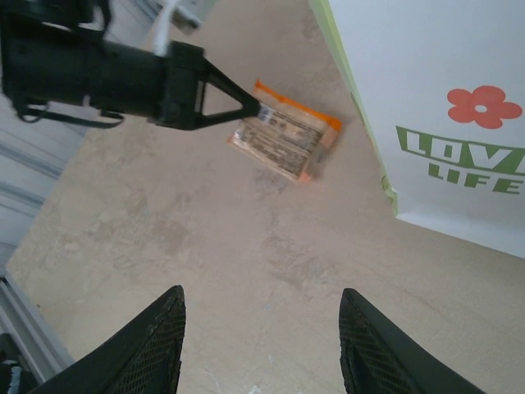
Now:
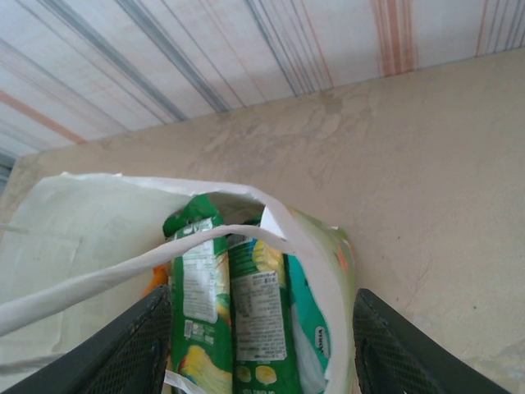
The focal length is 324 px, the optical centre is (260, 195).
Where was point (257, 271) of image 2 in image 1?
out of view
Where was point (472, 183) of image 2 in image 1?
out of view
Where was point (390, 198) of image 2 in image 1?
out of view
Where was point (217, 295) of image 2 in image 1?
out of view
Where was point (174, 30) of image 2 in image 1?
out of view
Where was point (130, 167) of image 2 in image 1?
out of view
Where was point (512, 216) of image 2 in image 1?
out of view
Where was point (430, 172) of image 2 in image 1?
out of view
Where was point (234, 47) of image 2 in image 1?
out of view
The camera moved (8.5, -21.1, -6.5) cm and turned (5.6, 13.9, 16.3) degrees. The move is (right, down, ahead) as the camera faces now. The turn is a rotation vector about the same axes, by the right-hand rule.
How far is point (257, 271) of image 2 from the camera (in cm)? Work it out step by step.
Match in image 1: out of view, so can't triangulate
Estimated depth ≈ 24.0 cm
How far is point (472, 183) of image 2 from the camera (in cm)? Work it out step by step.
Match in image 1: out of view, so can't triangulate
Estimated depth ≈ 33.7 cm
